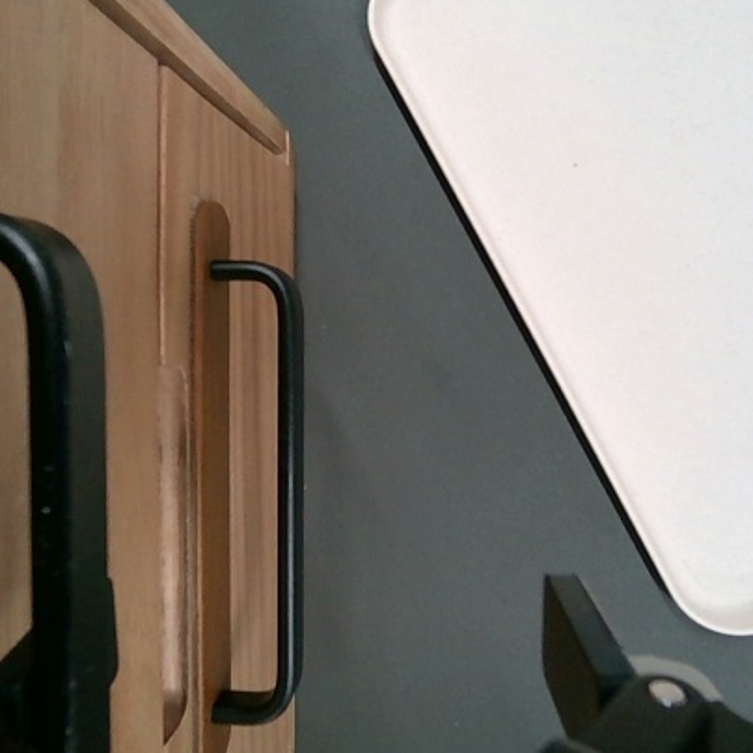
How far is the tray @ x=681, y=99 displaced vertically from the end effector's aim, in the end effector frame? A rough figure will do.
=> 146 millimetres up in the wrist view.
How far in front of the end effector tip, along its axis, is the tray? A rough figure will do.
=> About 218 millimetres.
How far apart sideways are the gripper tips and the tray, and in what direction? A rough figure will do.
=> Should be 162 millimetres right.
